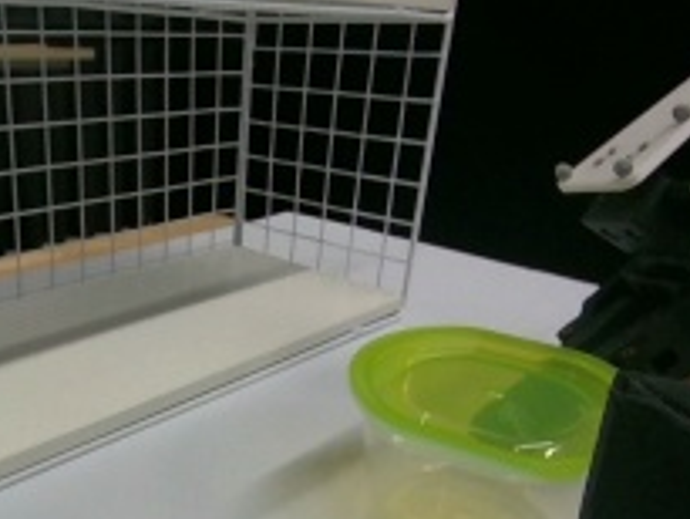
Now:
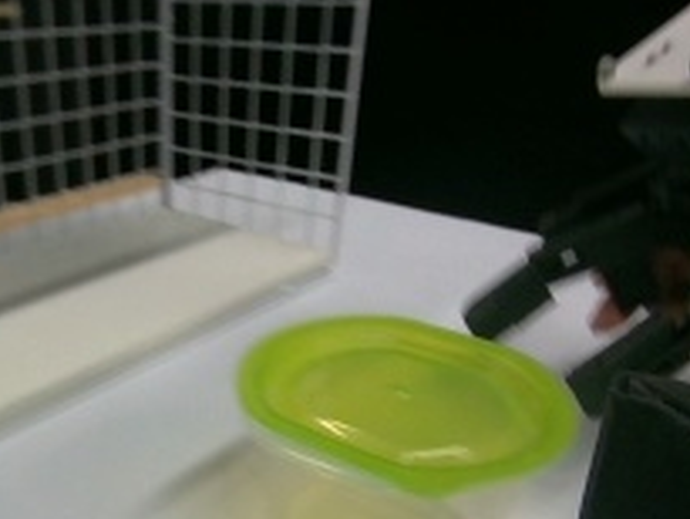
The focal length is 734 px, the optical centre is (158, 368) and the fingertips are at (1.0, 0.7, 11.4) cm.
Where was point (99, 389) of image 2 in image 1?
[177, 412]
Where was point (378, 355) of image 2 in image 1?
[475, 361]
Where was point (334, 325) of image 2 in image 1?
[436, 333]
